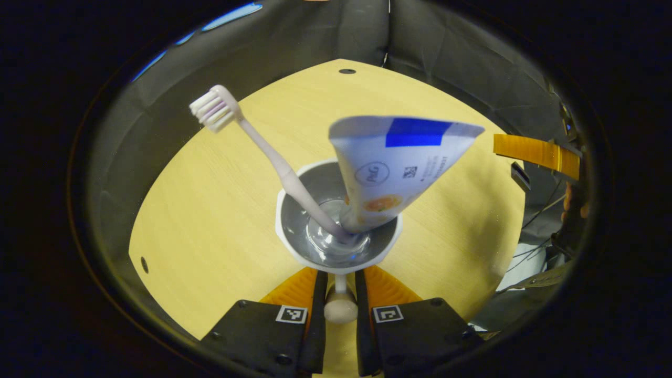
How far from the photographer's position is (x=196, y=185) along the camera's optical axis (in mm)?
246

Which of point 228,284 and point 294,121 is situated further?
point 294,121

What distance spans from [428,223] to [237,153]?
1.166 feet

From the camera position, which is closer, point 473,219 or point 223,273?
point 223,273

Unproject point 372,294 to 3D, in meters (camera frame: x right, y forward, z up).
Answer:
(0.022, 0.081, -0.072)

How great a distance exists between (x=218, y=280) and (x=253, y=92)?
0.55 m

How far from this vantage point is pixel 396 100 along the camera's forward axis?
0.33 metres

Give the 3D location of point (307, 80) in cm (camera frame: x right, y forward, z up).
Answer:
(-8.6, 39.2, 38.1)

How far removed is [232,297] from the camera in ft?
0.54

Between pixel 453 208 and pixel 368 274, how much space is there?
0.20 m

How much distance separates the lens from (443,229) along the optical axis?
0.20m

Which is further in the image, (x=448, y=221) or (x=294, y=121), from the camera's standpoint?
(x=294, y=121)

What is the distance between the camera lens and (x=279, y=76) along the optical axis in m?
0.39

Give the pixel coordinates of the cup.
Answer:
[332, 258]

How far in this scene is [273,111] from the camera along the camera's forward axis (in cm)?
32.8

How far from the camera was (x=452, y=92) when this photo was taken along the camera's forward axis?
41.9 centimetres

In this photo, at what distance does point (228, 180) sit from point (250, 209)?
3.26 inches

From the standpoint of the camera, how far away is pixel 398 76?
0.40 m
